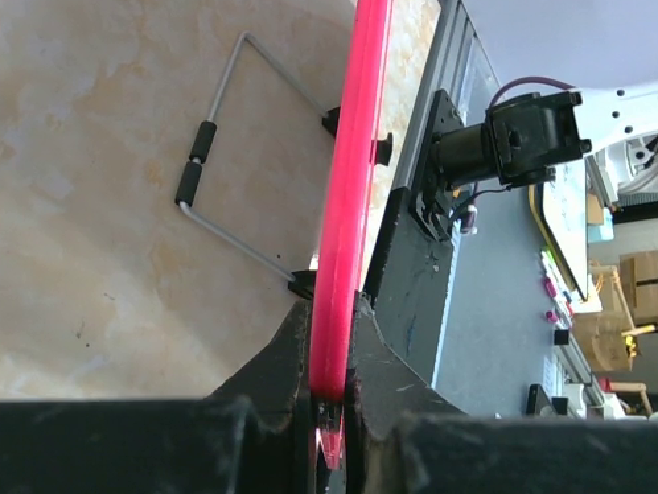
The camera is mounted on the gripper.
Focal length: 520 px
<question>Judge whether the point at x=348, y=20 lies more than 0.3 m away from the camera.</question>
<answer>Yes</answer>
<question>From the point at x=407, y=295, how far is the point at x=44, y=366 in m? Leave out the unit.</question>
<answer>0.338</answer>
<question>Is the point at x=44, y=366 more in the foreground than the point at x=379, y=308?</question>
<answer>Yes</answer>
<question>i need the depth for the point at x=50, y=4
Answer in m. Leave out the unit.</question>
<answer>0.254</answer>
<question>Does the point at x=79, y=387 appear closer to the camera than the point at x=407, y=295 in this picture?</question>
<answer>Yes</answer>
